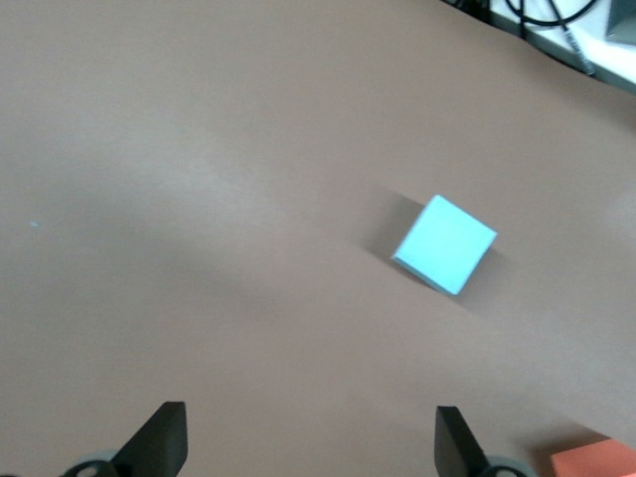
> how much the gripper must go left-right, up-down and front-back for touching the orange-red block at 608,463?
0.237 m to the right, 0.120 m down and 0.179 m forward.
> How would you describe where the light blue block at 445,245 is, relative to the fingers, on all three gripper axes?
0.098 m to the right, 0.064 m up and 0.188 m forward in the hand's frame.
